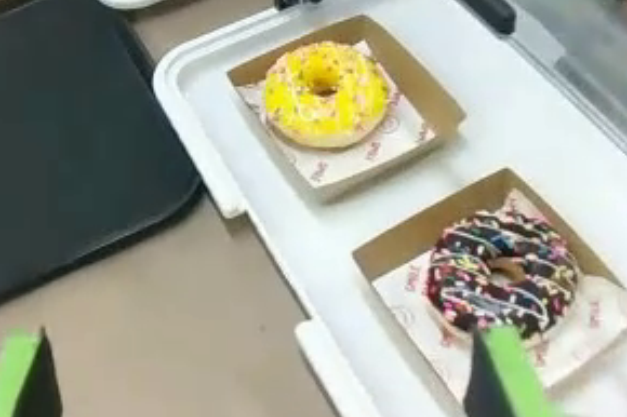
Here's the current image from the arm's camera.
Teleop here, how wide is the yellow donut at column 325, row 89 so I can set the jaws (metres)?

It measures about 0.091 metres.

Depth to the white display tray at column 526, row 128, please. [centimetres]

Its depth is about 55.9 centimetres.

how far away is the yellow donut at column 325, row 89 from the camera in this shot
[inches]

About 23.2 inches.

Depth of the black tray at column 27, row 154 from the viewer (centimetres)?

The depth is 62.4 centimetres.

